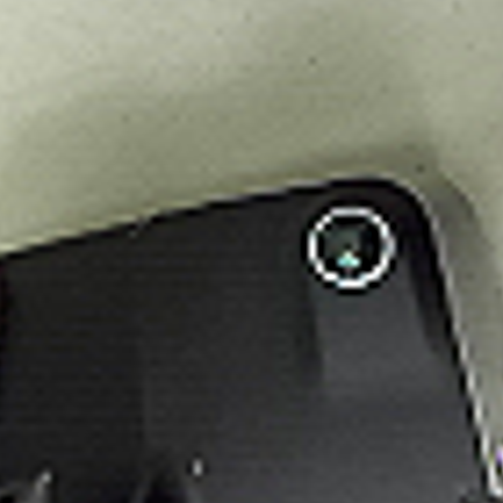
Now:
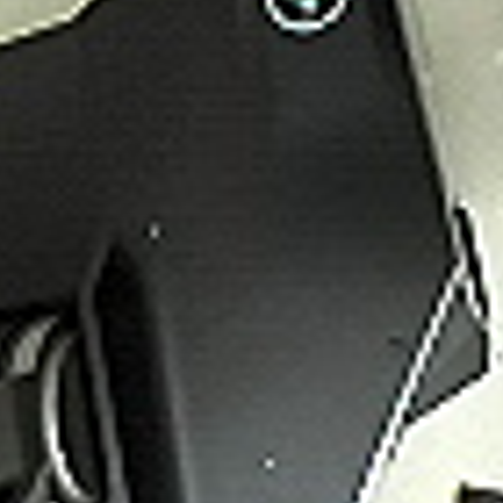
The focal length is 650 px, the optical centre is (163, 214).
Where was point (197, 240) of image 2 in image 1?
[238, 484]
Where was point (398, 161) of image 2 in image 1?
[441, 430]
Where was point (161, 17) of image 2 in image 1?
[211, 252]
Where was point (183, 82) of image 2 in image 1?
[229, 319]
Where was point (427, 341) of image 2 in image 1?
out of view
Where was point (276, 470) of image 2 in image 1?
out of view
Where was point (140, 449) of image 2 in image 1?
out of view
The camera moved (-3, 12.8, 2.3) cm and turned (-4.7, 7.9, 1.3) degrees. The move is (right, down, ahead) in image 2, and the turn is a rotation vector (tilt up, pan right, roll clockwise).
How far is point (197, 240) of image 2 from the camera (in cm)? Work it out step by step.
In image 1: (238, 484)
Lens distortion: small
With the camera's turn undone = (238, 484) rotated by (4.7, -7.9, -1.3) degrees = (152, 421)
Shift in y = 421 - 240 = 181 px
Pixels from centre = 421 - 214 = 207 px
Depth = (focal length × move down - pixels from centre × move ahead) / shift = (650 × 12.8 - 207 × 2.3) / 181 = (8320 - 476.1) / 181 = 7843.9 / 181 = 43.3 cm
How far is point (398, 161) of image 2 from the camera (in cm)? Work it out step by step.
In image 1: (441, 430)
Lens distortion: small
With the camera's turn undone = (441, 430) rotated by (4.7, -7.9, -1.3) degrees = (339, 359)
Shift in y = 359 - 161 = 198 px
Pixels from centre = 359 - 214 = 145 px
Depth = (focal length × move down - pixels from centre × move ahead) / shift = (650 × 12.8 - 145 × 2.3) / 198 = (8320 - 333.5) / 198 = 7986.5 / 198 = 40.3 cm
